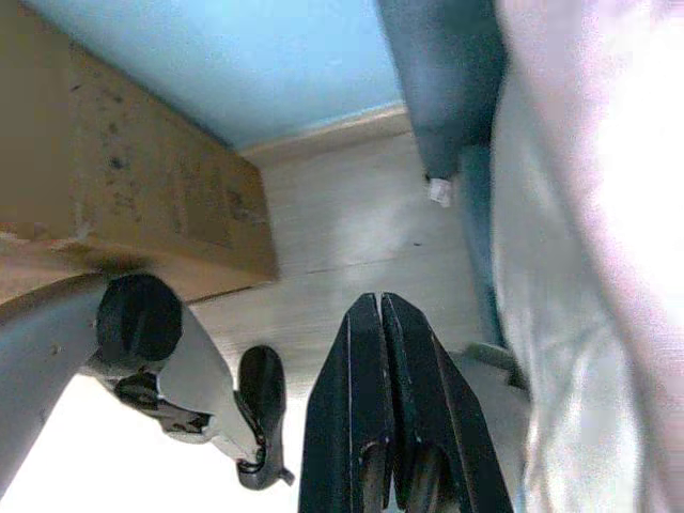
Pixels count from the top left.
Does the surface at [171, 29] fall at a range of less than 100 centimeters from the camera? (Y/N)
Y
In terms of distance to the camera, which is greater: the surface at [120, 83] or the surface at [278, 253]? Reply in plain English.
Of the two, the surface at [120, 83] and the surface at [278, 253], the farther is the surface at [278, 253].
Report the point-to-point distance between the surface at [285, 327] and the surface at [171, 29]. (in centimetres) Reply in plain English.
A straight line from the surface at [285, 327] to the surface at [171, 29] would be 43.5 centimeters long.
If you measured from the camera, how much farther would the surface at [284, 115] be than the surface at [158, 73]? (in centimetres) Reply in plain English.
Along the optical axis, the surface at [284, 115] is offset behind the surface at [158, 73] by 13.3 centimeters.
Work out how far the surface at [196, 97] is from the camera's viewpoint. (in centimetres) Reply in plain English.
The distance from the camera to the surface at [196, 97] is 54.7 centimeters.
